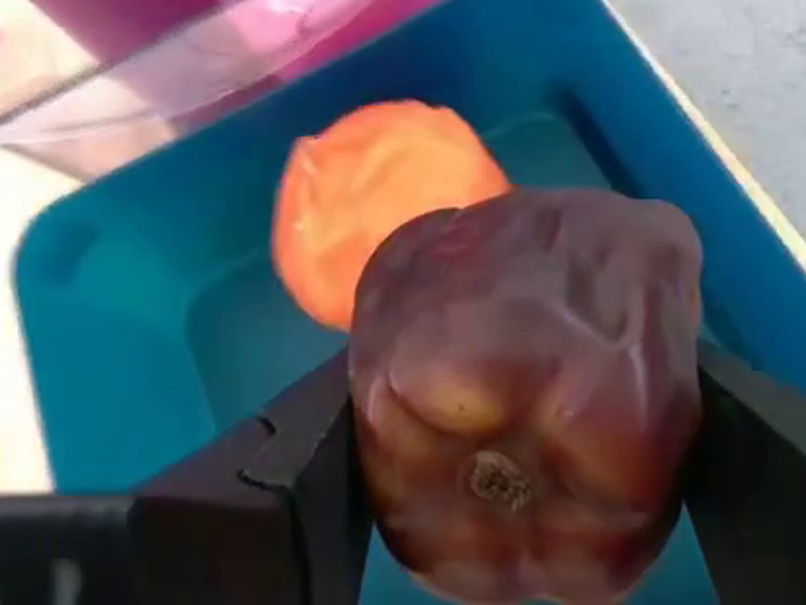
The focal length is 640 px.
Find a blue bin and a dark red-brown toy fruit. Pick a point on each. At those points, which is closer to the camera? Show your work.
Blue bin: pixel (102, 274), depth ≈ 20.6 cm
Dark red-brown toy fruit: pixel (520, 352), depth ≈ 7.3 cm
Compare the depths: 7.3 < 20.6
Closer: dark red-brown toy fruit
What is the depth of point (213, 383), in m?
0.229
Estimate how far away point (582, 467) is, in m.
0.073
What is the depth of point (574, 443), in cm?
7.2
